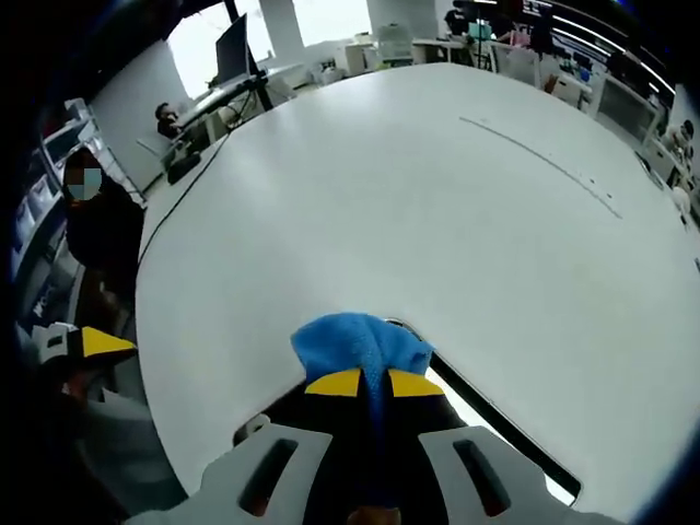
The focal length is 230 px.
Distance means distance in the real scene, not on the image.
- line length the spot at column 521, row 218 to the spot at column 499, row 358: 13 cm
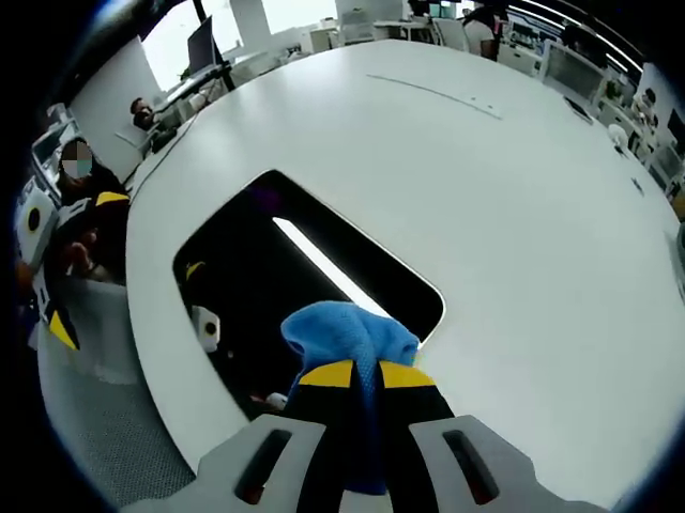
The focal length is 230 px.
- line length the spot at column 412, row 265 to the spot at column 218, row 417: 20 cm
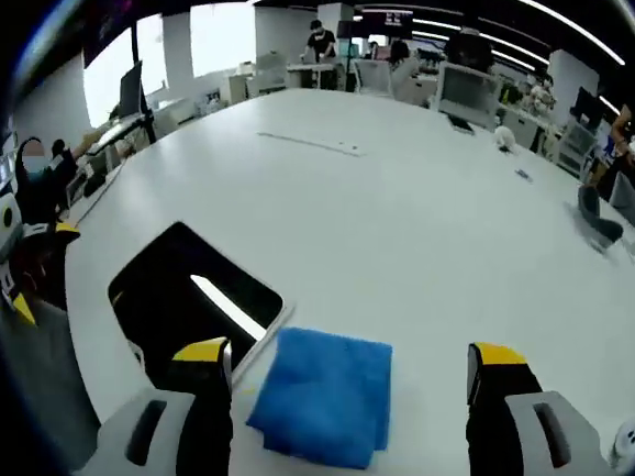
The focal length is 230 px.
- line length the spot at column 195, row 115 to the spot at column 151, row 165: 513 cm
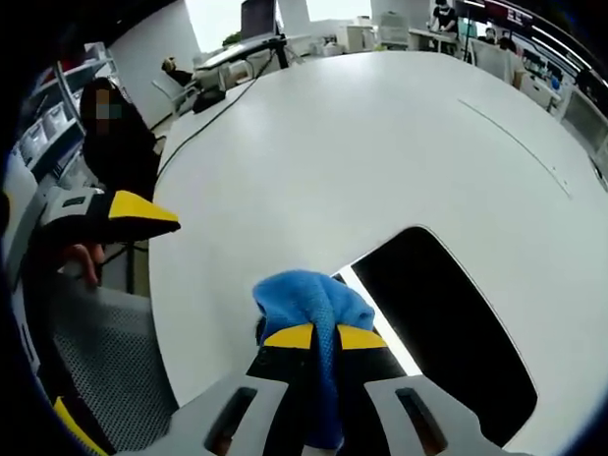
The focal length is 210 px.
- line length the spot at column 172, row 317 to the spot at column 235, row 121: 34 cm
